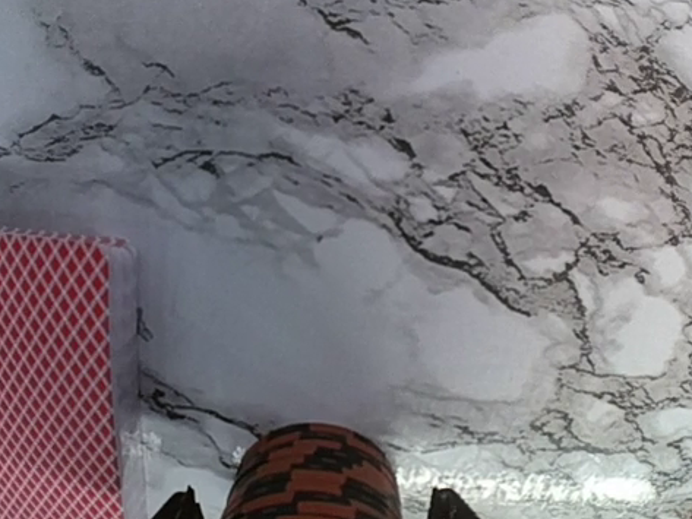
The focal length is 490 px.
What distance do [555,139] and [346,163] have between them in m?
0.046

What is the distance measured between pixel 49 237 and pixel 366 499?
0.079 m

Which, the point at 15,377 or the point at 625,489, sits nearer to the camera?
the point at 15,377

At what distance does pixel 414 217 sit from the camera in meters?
0.101

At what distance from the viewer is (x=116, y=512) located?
9.7 centimetres

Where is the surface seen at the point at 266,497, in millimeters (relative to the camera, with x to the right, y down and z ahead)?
(-14, 43, 82)

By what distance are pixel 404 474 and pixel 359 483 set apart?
0.029m

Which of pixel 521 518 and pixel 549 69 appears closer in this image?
pixel 549 69

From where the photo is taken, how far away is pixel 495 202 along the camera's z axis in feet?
0.331

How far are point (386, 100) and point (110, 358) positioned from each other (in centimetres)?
7.7

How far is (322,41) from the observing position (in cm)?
9.5

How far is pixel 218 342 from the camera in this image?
0.107m

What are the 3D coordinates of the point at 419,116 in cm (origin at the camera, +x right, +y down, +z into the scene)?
(1.5, -2.9, 9.8)

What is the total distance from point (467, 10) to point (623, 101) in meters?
0.041

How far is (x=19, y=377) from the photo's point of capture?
0.297 feet

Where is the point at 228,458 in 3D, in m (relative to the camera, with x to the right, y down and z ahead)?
(-0.028, 0.049, 0.113)

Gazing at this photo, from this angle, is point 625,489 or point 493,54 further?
point 625,489

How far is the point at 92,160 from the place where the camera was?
0.099 meters

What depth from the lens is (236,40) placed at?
3.71 inches

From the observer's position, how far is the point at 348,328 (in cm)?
10.6

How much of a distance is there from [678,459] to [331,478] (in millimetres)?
105
